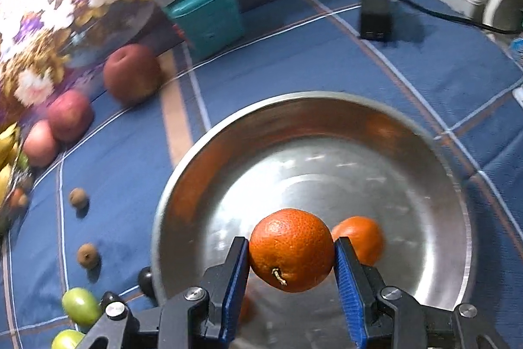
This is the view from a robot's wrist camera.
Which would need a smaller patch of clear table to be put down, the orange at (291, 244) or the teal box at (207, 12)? The orange
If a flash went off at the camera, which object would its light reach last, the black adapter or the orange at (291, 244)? The black adapter
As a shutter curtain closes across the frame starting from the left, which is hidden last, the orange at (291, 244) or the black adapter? The black adapter
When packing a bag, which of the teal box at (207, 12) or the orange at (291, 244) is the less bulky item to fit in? The orange
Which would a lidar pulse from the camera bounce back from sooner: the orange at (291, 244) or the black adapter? The orange
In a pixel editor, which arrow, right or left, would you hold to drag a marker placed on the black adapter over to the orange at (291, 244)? Left
